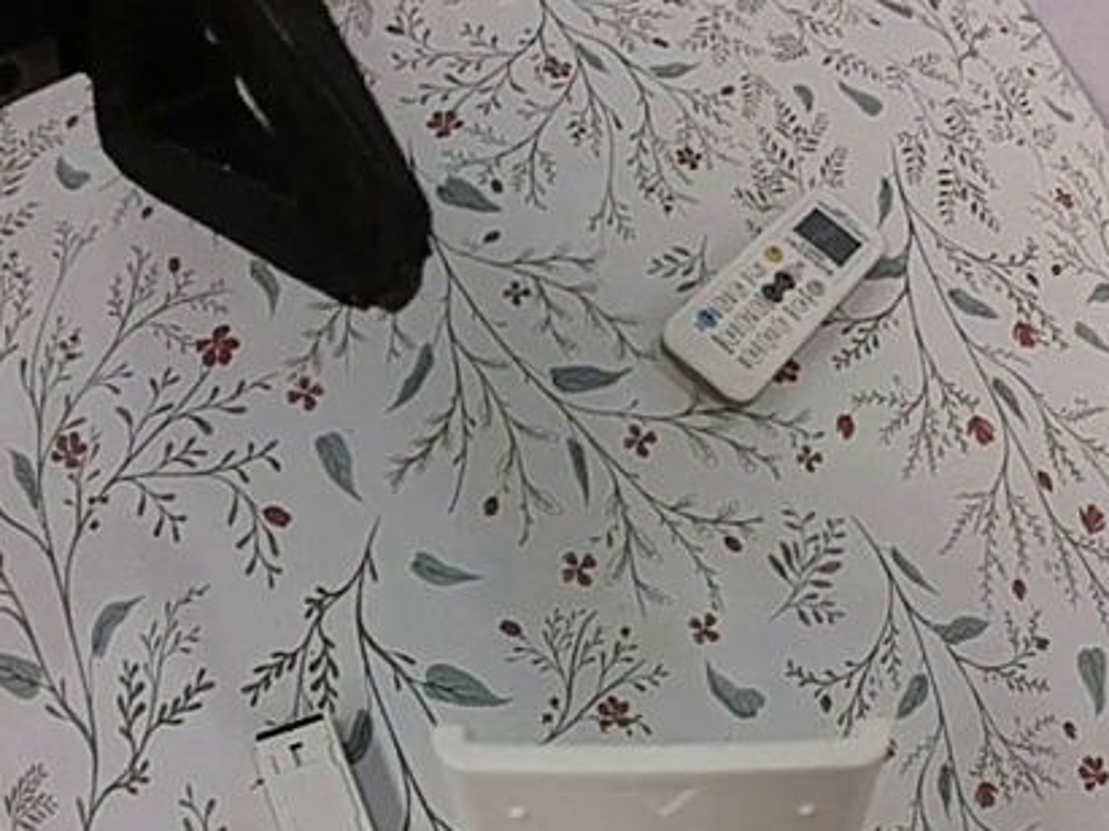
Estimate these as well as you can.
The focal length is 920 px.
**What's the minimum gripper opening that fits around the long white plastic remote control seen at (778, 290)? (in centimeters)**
4.6 cm

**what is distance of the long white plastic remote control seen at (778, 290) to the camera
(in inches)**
15.9 in

